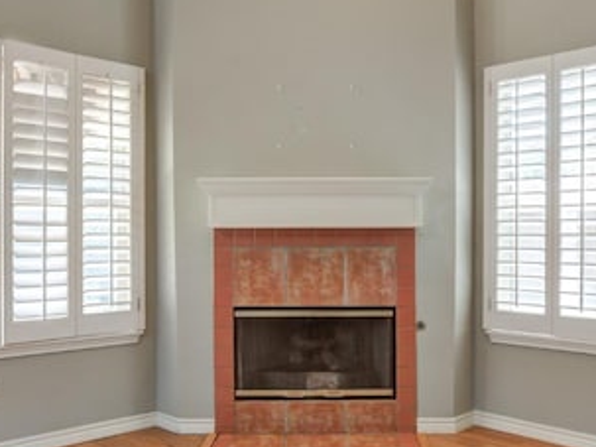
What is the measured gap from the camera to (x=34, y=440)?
3455mm

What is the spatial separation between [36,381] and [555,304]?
277cm

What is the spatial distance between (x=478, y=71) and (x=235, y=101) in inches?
55.8

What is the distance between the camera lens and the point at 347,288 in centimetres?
364

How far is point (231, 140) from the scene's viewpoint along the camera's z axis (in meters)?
3.69

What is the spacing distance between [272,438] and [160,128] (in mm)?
1868

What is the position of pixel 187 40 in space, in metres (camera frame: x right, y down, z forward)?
(-0.62, -1.04, 3.69)

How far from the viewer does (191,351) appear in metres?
3.70

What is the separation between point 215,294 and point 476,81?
6.35 ft

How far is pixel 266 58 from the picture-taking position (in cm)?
369

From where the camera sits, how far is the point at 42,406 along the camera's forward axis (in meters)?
3.50

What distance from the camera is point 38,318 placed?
3413 millimetres

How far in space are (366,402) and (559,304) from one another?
1173 mm

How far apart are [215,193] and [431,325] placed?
55.6 inches

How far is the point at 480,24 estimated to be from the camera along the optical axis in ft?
12.2

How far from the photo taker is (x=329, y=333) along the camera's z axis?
12.3ft

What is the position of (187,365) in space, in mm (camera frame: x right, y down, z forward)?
(-620, 803, 3706)

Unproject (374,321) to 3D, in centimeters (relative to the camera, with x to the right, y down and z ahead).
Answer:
(44, 56, 370)
